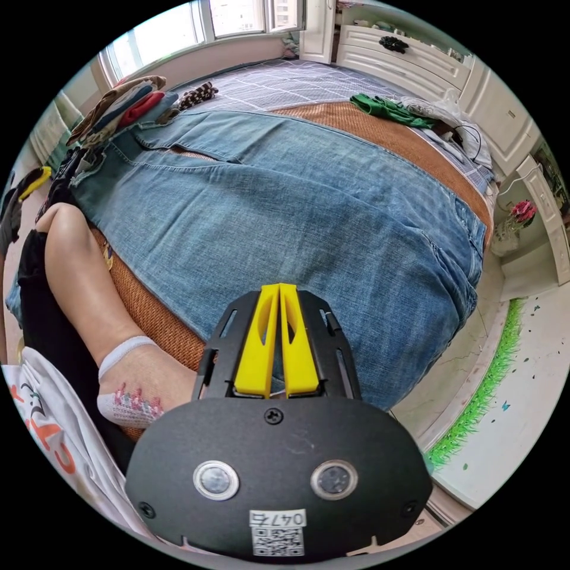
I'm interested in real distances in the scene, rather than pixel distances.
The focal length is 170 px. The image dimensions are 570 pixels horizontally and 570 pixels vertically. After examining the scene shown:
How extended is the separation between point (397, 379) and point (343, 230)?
18.2 cm

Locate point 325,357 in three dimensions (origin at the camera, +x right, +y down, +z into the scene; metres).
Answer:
(0.017, 0.030, 0.069)

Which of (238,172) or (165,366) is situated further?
(238,172)

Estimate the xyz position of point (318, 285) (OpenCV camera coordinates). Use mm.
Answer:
(32, -4, 171)

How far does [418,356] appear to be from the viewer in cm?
15.6

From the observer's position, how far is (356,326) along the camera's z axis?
158 millimetres

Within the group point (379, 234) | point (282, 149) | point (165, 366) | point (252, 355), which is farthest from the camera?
point (282, 149)

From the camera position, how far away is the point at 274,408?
0.047m

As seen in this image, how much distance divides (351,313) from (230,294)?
127 millimetres

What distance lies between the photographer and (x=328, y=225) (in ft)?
0.582

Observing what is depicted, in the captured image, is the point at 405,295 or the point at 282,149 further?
the point at 282,149

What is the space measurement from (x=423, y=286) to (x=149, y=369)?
31.2 centimetres

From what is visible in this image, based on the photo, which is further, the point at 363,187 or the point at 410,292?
the point at 363,187

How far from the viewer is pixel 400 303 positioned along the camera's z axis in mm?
163

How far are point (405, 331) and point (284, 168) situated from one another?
28.5cm

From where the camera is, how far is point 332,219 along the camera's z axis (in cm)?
17.7

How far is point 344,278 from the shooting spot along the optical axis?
0.562 ft

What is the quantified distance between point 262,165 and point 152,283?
0.787 ft

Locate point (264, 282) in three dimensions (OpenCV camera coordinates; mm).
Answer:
(-24, -7, 173)

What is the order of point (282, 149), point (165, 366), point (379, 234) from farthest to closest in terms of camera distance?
point (282, 149), point (379, 234), point (165, 366)

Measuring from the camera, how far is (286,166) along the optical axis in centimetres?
22.8

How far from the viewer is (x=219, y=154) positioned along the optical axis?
236 mm

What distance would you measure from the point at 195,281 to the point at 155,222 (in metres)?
0.140
